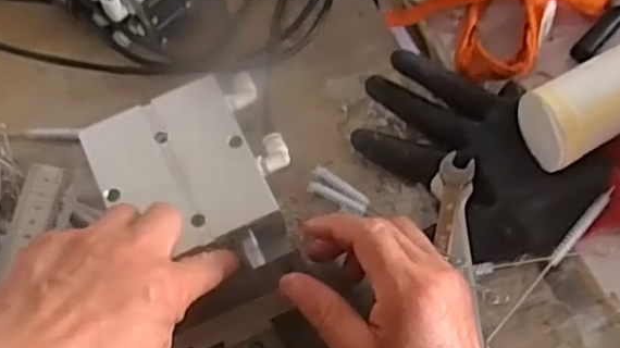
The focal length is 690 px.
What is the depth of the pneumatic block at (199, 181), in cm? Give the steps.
Edges: (86, 161), (289, 161)
Actual size ≈ 13.2 cm
Size in pixels = 289 - 86 = 203 px
Distance from the camera = focal length · actual size / size in pixels = 690 · 13.2 / 203 = 44.9 cm
